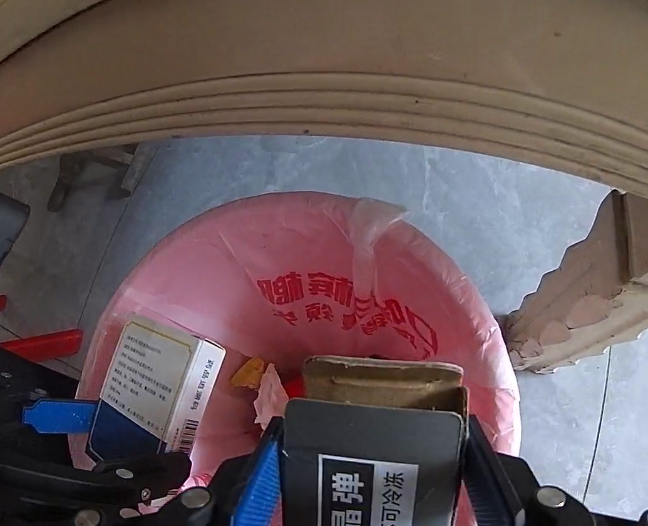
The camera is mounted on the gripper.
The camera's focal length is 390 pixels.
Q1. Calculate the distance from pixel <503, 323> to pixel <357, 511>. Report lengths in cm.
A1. 39.7 cm

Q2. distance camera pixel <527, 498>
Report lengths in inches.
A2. 2.5 in

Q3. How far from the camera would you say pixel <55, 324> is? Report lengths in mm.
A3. 579 mm

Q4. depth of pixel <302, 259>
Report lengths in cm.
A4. 26.7 cm

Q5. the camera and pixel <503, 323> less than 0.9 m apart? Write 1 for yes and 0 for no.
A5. 1

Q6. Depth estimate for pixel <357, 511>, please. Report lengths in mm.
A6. 91 mm

